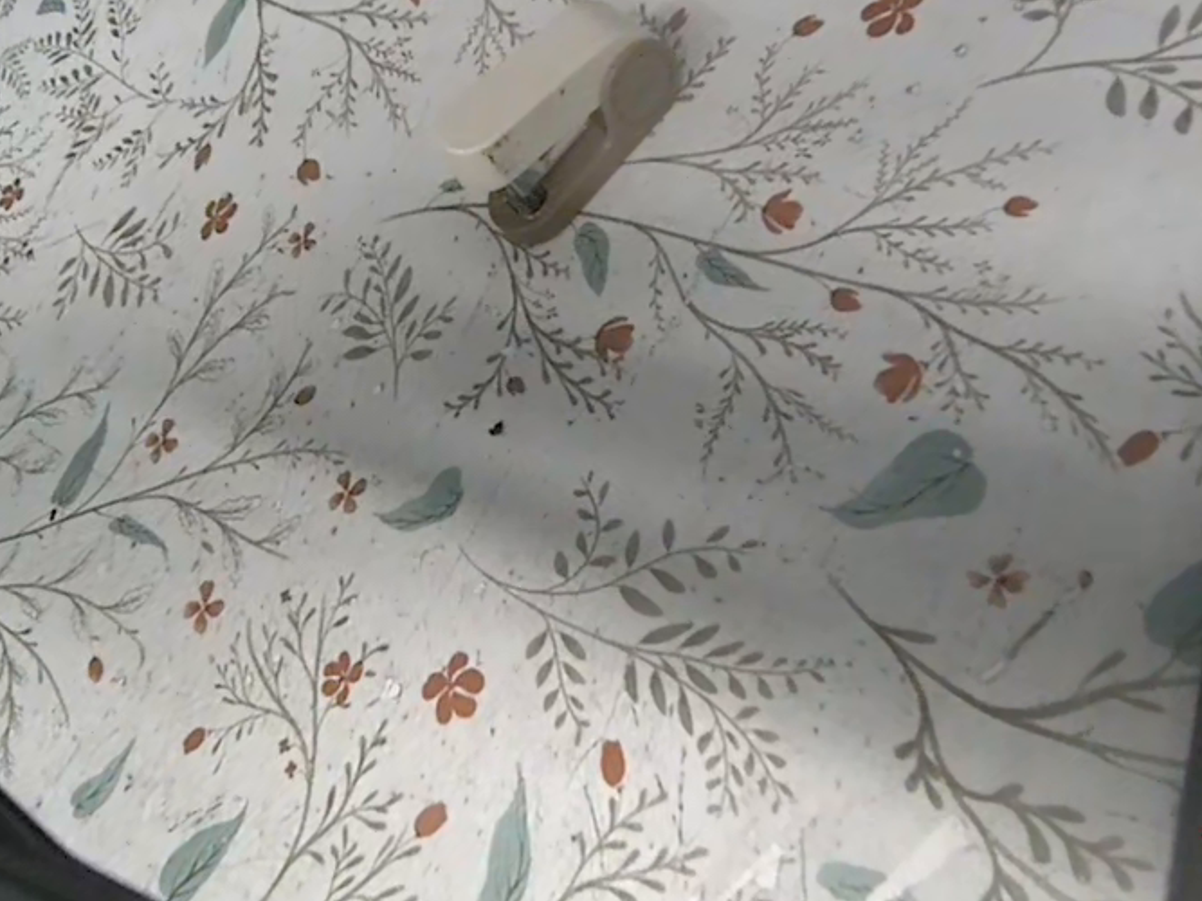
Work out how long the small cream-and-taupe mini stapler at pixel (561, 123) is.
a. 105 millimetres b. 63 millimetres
b. 63 millimetres
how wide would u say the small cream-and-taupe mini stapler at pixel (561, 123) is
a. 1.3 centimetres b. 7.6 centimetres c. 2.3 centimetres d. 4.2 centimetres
d. 4.2 centimetres
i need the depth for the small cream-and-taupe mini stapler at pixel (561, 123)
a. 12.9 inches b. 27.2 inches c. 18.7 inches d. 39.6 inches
a. 12.9 inches
